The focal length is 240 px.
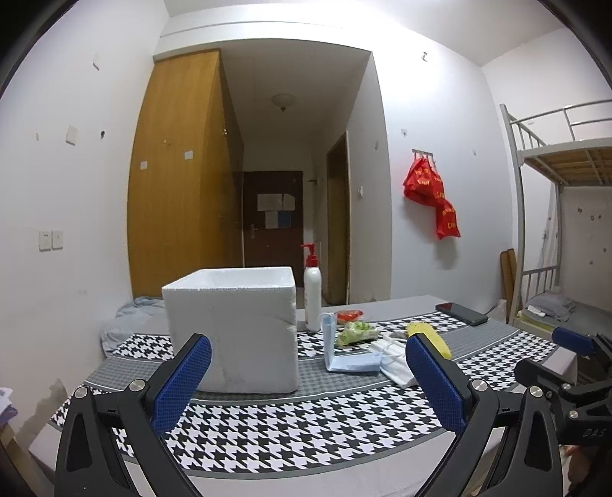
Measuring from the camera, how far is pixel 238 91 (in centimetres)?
200.1

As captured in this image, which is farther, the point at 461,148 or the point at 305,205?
the point at 305,205

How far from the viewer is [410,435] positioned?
0.203 m

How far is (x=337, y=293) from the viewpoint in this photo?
315.7 cm

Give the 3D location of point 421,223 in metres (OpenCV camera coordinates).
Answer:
(0.824, -0.306, 1.555)

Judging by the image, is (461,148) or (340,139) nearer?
(461,148)

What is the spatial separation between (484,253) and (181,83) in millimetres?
2951

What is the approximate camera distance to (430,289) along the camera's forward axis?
1640mm

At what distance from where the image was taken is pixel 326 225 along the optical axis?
3.137 meters

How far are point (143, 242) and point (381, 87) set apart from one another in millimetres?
2100

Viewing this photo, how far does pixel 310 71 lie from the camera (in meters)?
1.736

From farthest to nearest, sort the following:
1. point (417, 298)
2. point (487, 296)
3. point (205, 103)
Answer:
1. point (487, 296)
2. point (205, 103)
3. point (417, 298)

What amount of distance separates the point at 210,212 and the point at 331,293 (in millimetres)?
1993

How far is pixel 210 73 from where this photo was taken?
123.9 centimetres

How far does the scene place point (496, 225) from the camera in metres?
1.720

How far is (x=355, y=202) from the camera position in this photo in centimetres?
214.8

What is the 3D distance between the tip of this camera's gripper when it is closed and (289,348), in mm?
184

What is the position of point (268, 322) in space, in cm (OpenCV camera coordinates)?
(-5.0, 7.2, 29.2)

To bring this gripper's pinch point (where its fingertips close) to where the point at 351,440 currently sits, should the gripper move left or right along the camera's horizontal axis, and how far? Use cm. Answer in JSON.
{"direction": "right", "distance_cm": 4.9}

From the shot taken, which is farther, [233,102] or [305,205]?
[305,205]

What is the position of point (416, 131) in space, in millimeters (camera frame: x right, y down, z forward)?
(839, -1035, 1461)

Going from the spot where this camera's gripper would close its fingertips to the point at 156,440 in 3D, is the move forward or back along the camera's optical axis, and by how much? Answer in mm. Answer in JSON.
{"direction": "back", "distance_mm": 89}

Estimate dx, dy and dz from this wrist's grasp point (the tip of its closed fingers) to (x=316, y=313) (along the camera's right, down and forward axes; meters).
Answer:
(0.019, 0.073, 0.396)

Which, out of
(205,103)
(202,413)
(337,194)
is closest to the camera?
(202,413)

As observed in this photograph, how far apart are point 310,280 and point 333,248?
260.9 cm

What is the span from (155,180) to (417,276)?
6.552 ft

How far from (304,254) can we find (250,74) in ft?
9.926
